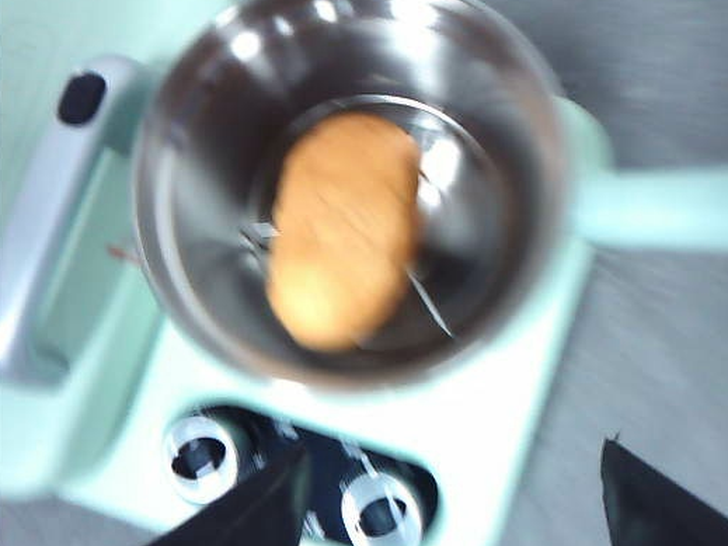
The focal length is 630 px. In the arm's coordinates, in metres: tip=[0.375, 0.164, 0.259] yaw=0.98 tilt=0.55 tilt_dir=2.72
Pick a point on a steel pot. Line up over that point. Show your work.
Steel pot: pixel (188, 160)
Spot straight below the gripper: (489, 441)
Offset right in the image ≈ -0.102 m
Offset up in the image ≈ 0.099 m
Image right, in the arm's axes = (cos(yaw), sin(yaw)) = (cos(0.98), sin(0.98)) = (0.557, 0.830)
Image up, in the arm's axes = (-sin(yaw), cos(yaw)) = (-0.830, 0.557)
Move = offset right × image right + offset up × image up = -0.102 × (0.557, 0.830) + 0.099 × (-0.830, 0.557) = (-0.139, -0.030) m
New position = tip + move = (0.375, 0.164) + (-0.139, -0.030) = (0.236, 0.134) m
Length of the move = √((-0.139)² + (-0.030)²) = 0.142 m
Lined up before moving (within 0.02 m)? 0.142 ≥ 0.02, so no
